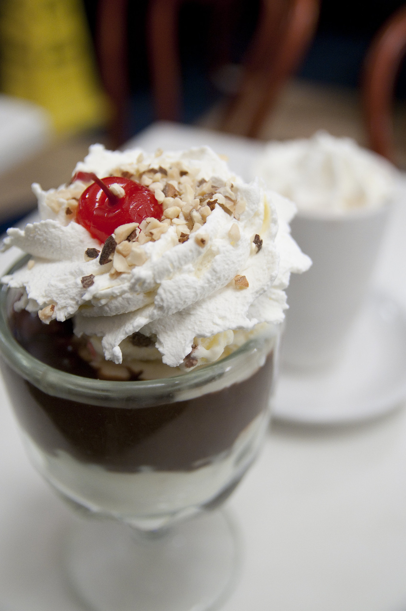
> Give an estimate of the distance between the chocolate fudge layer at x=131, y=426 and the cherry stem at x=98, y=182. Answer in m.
~0.077 m
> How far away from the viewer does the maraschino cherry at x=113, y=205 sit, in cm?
~26.7 cm
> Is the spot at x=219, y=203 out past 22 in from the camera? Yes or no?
No
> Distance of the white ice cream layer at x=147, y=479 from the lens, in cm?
~27.5 cm
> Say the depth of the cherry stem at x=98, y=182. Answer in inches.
~10.4 in
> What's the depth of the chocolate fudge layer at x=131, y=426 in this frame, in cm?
~26.2 cm
